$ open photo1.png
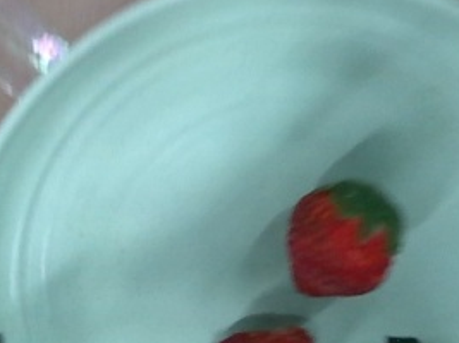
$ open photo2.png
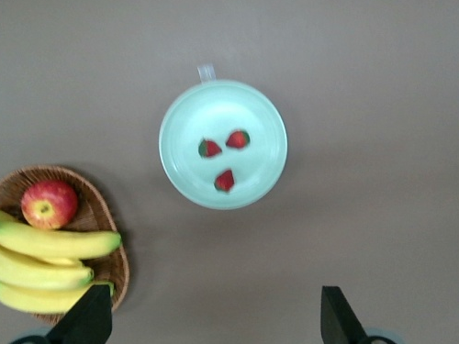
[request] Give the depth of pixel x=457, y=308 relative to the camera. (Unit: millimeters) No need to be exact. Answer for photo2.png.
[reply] Roughly 620 millimetres
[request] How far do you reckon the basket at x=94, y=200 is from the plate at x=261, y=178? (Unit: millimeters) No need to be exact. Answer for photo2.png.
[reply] Roughly 268 millimetres
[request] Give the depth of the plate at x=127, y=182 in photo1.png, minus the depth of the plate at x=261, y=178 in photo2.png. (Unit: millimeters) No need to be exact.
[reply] -367 millimetres
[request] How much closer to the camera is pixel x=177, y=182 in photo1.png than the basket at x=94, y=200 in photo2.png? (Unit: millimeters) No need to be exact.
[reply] 371 millimetres
